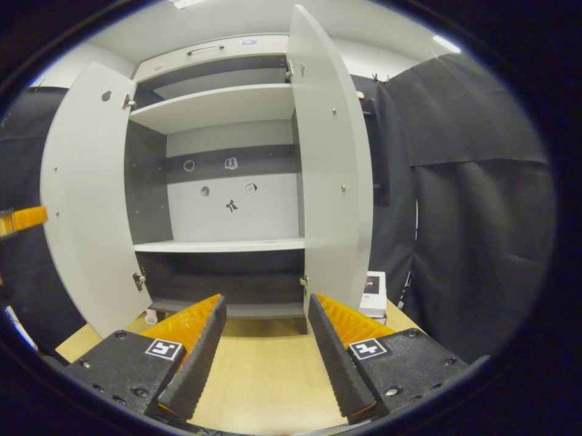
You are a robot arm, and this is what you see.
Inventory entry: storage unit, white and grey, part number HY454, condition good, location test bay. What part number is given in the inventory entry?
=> Part number HY454
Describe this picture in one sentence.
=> A fisheye view from a gripper shows its two black and orange jaws in front of an open, mostly empty white and grey cabinet on a light wooden table, with black curtains around it.
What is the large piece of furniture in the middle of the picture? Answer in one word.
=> Cabinet
If you measured from the camera, would the spot at pixel 296,182 or the spot at pixel 299,112 be closer? Return JSON.
=> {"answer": "spot at pixel 299,112"}
What is the depth value of the wooden table located at 263,369 (inches)? Return JSON.
=> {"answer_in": 14.4}
I need the actual distance from the wooden table located at 263,369 to the spot at pixel 347,202, not the on-screen one. Measure in inches. Return JSON.
=> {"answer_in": 20.5}
What's the spatial distance between the spot at pixel 299,112 and the spot at pixel 162,195 (inches)? Return JSON.
=> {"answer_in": 21.1}
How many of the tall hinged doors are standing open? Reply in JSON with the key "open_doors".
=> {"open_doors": 2}
